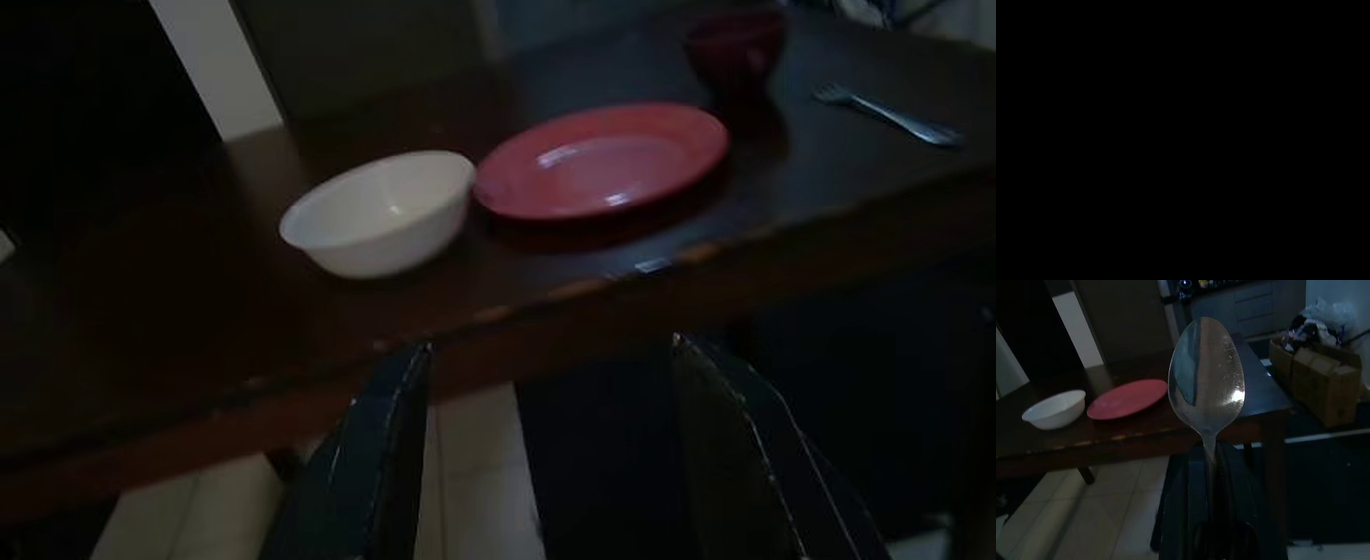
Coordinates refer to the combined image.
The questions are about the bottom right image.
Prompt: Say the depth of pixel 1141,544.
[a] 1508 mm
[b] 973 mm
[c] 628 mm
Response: b

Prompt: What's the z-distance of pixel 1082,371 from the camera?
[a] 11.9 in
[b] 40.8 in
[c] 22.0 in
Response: b

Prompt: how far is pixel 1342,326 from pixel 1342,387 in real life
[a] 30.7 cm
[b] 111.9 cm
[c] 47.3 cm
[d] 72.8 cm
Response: c

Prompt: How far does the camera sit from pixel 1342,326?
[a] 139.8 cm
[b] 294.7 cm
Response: a

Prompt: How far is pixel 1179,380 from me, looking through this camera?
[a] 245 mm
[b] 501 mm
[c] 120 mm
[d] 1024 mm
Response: c

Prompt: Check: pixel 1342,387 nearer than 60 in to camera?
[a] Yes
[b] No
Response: a

